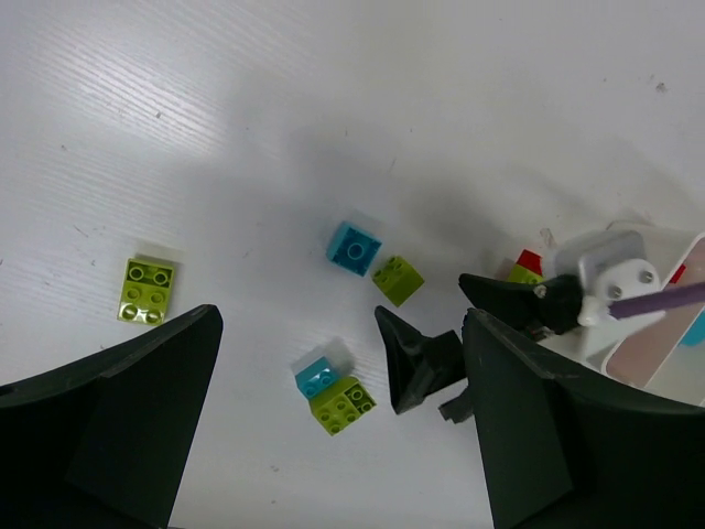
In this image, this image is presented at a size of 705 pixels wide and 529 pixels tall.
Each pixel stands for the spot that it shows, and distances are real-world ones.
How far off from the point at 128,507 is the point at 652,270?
8.32 inches

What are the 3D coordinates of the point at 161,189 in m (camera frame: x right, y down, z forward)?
(-0.137, -0.057, 0.309)

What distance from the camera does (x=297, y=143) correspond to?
0.32m

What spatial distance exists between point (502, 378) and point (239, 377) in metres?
0.30

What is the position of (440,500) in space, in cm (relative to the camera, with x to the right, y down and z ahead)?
(9.7, 25.8, 47.7)

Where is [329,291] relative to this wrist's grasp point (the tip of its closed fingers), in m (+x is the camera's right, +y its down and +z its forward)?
(-0.013, 0.003, 0.217)

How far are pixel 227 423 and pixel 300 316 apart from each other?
11.8 cm

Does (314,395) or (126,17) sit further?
(314,395)

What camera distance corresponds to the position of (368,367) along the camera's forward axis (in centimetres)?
39.9

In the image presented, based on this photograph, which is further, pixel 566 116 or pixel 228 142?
pixel 566 116

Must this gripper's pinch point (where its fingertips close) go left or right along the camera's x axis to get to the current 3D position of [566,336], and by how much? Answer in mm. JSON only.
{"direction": "right", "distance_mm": 103}

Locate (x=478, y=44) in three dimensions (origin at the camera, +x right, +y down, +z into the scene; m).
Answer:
(0.098, -0.175, 0.335)

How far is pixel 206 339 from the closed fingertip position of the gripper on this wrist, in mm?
43

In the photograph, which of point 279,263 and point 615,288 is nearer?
point 615,288

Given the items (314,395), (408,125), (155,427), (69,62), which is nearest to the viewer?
(155,427)

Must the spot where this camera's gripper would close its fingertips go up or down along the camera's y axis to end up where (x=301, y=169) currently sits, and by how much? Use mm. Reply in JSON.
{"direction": "up", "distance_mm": 92}

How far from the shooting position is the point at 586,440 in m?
0.07

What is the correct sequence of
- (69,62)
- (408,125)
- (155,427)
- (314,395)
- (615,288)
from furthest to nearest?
(314,395) → (408,125) → (69,62) → (615,288) → (155,427)

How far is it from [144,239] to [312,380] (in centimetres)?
17.4

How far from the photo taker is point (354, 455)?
42.7cm

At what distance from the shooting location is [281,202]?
13.14 inches

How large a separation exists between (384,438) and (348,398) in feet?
0.33

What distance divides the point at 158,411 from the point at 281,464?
340 mm

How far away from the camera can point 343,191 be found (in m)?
0.34

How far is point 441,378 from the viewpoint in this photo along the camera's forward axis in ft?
0.76

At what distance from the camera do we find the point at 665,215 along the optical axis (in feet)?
1.42

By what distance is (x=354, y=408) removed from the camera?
14.28 inches
